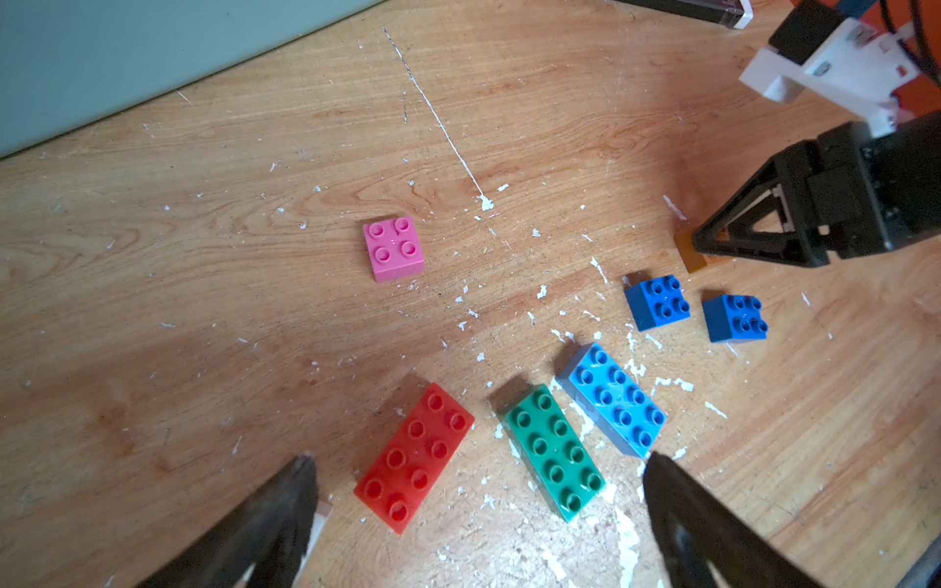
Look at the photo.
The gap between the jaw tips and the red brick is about nine centimetres.
